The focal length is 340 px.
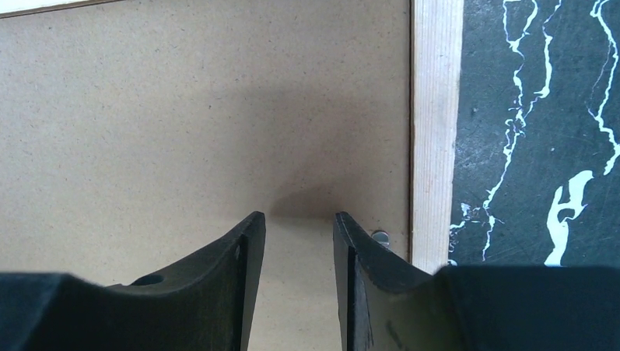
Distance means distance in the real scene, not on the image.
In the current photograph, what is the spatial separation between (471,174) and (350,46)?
0.07 metres

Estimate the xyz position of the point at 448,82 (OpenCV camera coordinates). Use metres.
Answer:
(0.047, -0.032, 0.114)

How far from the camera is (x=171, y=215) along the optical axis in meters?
0.17

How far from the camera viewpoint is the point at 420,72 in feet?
0.38

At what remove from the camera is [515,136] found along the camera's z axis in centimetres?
13.4

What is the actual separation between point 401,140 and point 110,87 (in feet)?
0.40

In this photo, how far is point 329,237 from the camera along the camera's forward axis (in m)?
0.16

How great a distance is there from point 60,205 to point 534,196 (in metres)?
0.23

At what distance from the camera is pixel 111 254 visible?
186 mm

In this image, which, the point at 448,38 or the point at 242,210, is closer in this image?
the point at 448,38

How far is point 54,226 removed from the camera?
18.4cm

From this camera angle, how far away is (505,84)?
0.416 feet

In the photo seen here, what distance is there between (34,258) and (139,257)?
71mm

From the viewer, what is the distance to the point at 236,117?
0.457ft

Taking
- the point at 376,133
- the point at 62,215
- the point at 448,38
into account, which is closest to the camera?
the point at 448,38

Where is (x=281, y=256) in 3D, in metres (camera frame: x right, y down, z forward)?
(-0.014, 0.040, 0.167)

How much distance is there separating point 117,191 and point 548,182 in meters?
0.20

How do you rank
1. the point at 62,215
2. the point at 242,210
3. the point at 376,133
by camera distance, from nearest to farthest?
the point at 376,133
the point at 242,210
the point at 62,215

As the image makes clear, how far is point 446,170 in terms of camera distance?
5.01 inches

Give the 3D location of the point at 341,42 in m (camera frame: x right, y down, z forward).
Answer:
(0.011, -0.048, 0.121)

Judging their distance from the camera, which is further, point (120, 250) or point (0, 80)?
point (120, 250)

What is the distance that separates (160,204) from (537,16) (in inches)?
6.87

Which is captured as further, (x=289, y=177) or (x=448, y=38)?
(x=289, y=177)
